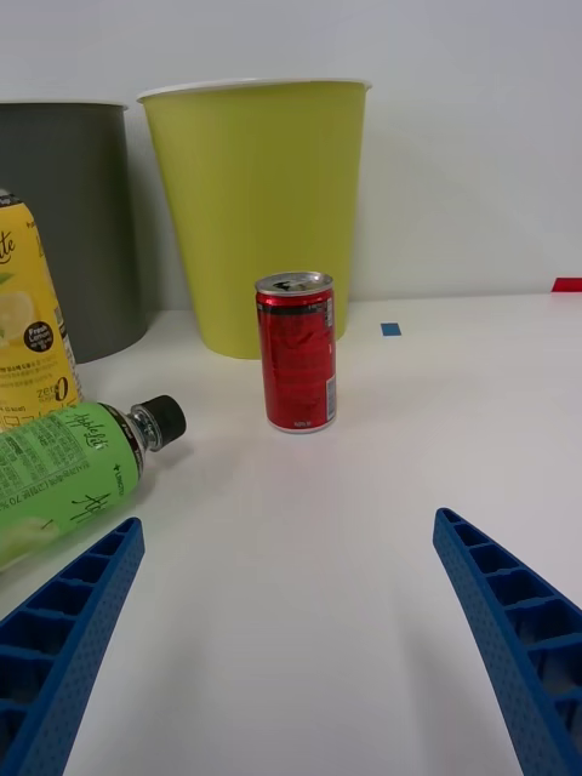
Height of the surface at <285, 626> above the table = 0 mm
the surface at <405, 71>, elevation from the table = 245 mm
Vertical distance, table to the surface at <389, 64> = 252 mm
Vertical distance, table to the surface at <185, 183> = 161 mm
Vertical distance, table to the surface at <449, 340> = 0 mm
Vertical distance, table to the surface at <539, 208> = 103 mm
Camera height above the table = 189 mm
